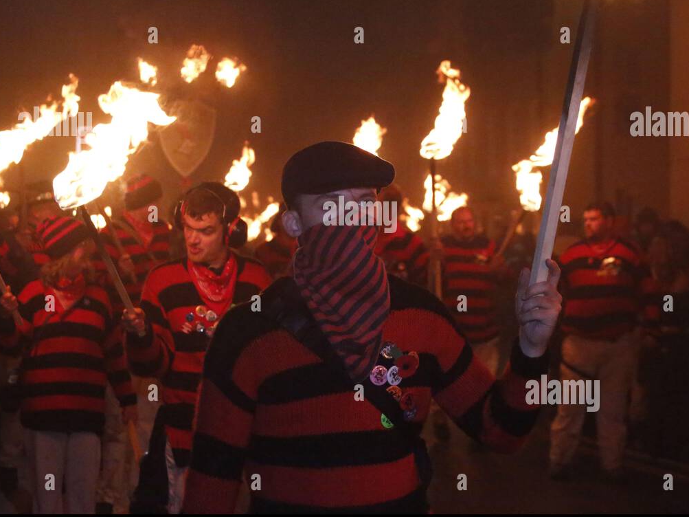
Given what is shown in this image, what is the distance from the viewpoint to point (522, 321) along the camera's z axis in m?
3.03

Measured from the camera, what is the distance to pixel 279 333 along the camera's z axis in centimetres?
328

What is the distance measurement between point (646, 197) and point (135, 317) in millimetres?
19934

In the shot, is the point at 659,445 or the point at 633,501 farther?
the point at 659,445

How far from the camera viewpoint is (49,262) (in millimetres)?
5926

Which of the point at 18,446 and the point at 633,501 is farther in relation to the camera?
the point at 18,446

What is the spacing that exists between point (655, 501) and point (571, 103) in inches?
226

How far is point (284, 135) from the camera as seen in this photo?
30.8m

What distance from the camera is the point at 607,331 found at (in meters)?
8.93

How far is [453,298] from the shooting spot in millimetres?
10811

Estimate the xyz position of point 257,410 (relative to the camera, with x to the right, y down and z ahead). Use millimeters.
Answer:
(-261, 456, 3271)

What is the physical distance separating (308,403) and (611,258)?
6.28 metres

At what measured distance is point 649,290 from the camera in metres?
9.35

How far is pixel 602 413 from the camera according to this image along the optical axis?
890 cm

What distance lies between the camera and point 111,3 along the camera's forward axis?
28.6 meters

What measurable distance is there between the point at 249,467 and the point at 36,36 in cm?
2620

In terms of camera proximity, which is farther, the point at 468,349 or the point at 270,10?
the point at 270,10

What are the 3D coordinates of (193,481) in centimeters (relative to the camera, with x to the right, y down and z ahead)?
(-45, 66, 323)

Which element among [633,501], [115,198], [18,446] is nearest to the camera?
[633,501]

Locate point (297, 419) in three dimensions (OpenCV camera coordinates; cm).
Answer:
(-14, 47, 321)

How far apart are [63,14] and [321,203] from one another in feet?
86.2

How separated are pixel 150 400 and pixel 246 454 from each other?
4.00 metres
